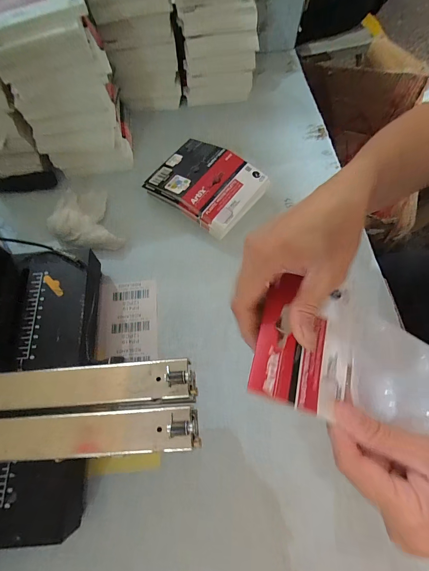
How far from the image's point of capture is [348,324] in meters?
0.217

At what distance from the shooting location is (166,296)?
33.4 centimetres

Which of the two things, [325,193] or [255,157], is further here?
[255,157]

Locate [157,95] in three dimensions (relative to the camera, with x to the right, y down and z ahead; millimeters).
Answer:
(-91, -300, 457)

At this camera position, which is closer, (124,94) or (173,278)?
(173,278)

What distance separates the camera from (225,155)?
0.380 metres

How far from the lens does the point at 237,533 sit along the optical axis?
0.241 metres

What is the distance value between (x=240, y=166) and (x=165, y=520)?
390 mm

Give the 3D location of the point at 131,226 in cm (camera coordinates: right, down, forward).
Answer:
(-11.0, -7.6, 37.1)

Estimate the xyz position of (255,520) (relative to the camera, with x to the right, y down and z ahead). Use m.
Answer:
(0.035, 0.206, 0.244)

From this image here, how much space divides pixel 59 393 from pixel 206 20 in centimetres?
48.3

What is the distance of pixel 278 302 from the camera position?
0.687 ft

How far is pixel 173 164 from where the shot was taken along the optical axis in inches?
15.13

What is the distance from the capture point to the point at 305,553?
23.6cm

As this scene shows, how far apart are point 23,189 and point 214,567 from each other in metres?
0.492

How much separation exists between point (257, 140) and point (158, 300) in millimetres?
299

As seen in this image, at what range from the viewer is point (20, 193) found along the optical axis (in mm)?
396

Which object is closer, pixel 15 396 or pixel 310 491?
pixel 15 396

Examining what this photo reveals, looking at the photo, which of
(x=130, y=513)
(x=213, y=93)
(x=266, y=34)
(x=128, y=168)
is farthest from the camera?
(x=266, y=34)

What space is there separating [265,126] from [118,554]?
1.822 feet

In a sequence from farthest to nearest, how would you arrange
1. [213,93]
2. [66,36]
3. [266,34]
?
1. [266,34]
2. [213,93]
3. [66,36]

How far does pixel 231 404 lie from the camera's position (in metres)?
0.284
